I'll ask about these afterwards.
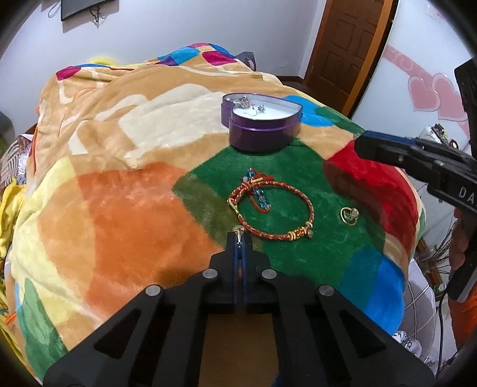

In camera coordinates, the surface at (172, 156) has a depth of 16.7 centimetres.
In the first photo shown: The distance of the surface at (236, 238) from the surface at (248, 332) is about 5.8 centimetres.
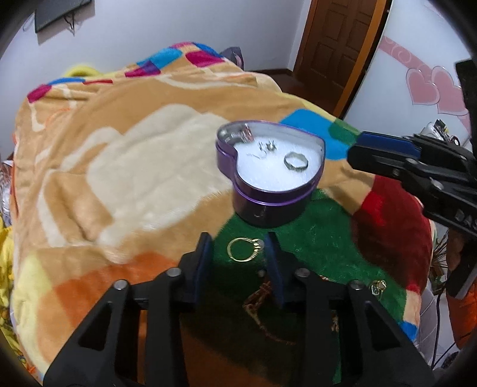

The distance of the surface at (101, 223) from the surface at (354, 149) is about 20.6 centimetres.
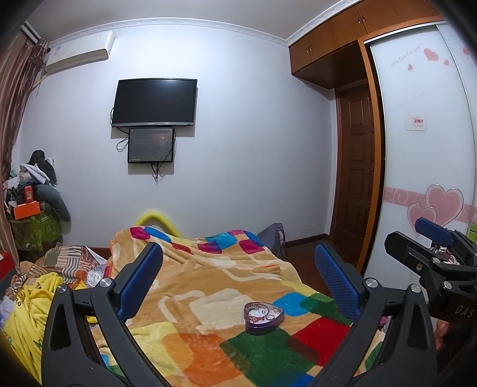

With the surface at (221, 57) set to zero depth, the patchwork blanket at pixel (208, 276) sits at -93.6 centimetres.
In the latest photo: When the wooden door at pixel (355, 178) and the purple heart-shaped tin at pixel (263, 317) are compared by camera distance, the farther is the wooden door.
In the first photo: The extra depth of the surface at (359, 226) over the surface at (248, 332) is 6.0 centimetres.
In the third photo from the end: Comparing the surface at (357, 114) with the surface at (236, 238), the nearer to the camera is the surface at (236, 238).
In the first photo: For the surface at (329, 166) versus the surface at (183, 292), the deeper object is the surface at (329, 166).
